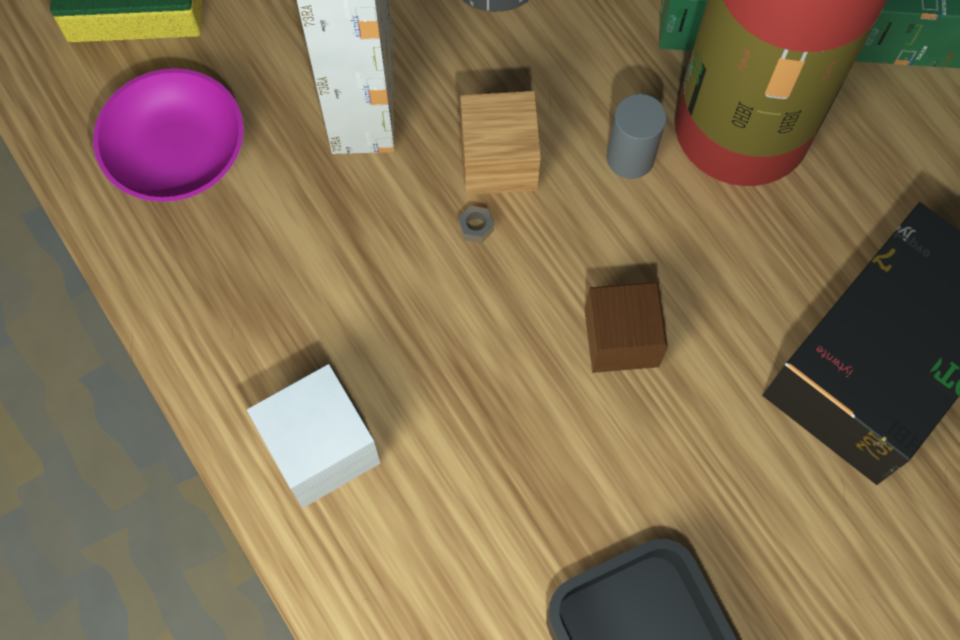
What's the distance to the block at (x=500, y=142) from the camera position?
0.755 m or so.
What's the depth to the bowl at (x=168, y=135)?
Approximately 0.802 m.
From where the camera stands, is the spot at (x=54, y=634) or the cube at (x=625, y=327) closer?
The nearer one is the cube at (x=625, y=327).
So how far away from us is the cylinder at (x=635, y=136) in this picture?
That's 0.748 m.
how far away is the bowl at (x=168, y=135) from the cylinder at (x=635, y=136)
Straight line: 0.293 m.
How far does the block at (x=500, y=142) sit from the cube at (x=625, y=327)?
Looks like 0.135 m.
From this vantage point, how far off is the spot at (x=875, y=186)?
0.795 m or so.
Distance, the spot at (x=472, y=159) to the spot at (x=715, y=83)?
Around 0.147 m.
